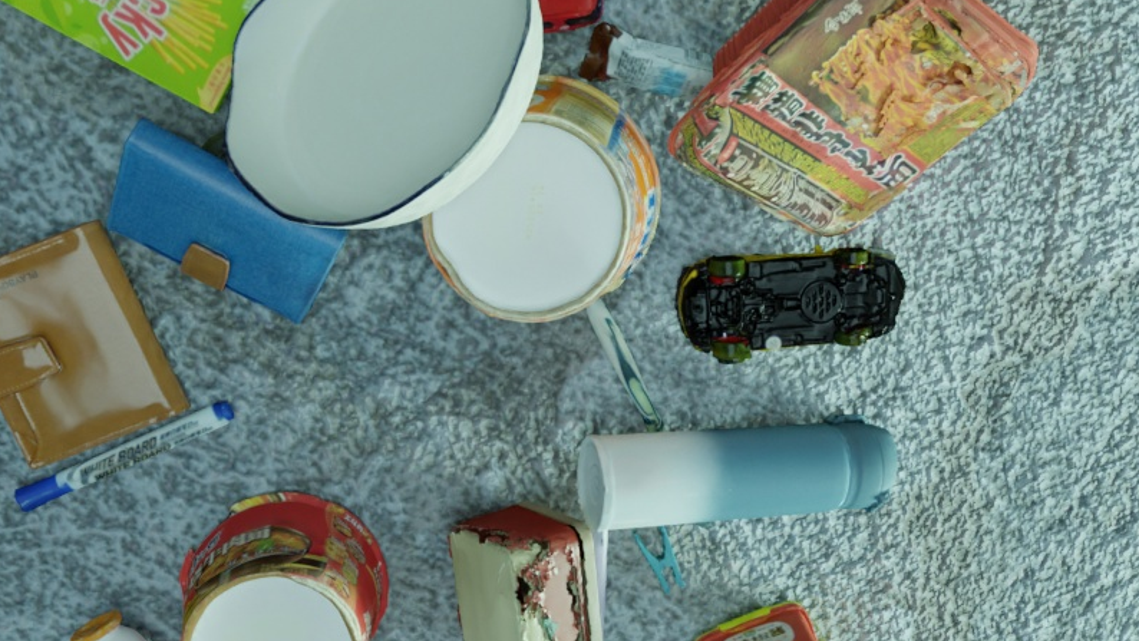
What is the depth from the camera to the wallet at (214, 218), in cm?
79.0
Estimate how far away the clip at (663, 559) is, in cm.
93.9
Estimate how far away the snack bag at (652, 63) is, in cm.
83.9
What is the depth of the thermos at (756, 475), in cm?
89.4
